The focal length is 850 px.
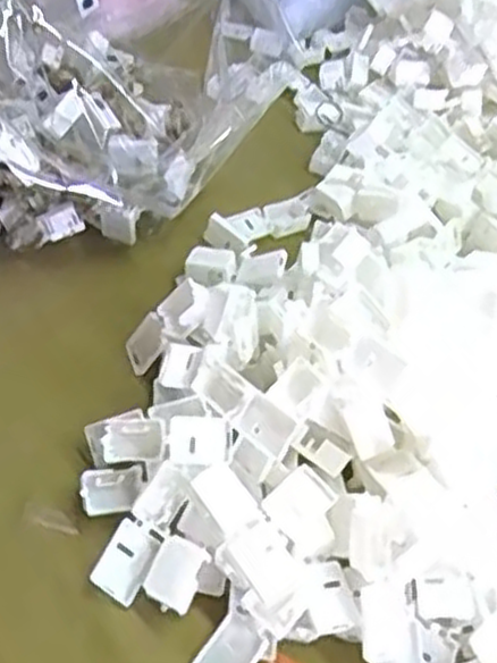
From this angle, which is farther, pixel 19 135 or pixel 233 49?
pixel 233 49

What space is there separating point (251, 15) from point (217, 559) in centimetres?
41.7

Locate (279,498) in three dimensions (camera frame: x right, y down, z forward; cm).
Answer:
(1.2, 6.8, 36.8)

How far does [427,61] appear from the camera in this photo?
600 mm

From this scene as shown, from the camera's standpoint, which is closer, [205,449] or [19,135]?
[205,449]

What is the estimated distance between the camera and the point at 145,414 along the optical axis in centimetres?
37.8

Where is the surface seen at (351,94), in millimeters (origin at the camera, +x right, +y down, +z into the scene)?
(73, -168, 598)

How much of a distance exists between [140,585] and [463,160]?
1.140 ft

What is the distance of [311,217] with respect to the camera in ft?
1.681

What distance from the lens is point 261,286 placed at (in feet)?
1.454

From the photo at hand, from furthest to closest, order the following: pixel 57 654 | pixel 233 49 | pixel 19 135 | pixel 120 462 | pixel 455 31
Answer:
pixel 233 49 > pixel 455 31 > pixel 19 135 > pixel 120 462 > pixel 57 654

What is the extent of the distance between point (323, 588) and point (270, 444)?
60 millimetres

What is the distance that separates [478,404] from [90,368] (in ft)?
0.591

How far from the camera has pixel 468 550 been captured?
37.4cm

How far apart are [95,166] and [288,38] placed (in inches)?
11.01

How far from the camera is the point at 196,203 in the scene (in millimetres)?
514

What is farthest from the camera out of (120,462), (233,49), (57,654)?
(233,49)

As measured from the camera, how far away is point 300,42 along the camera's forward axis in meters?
0.642

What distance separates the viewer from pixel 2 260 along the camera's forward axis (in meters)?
0.437

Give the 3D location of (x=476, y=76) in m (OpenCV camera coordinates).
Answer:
(0.153, -0.172, 0.574)

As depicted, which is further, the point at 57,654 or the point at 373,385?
the point at 373,385

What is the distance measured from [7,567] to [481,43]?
1.448 feet

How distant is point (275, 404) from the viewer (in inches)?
14.73
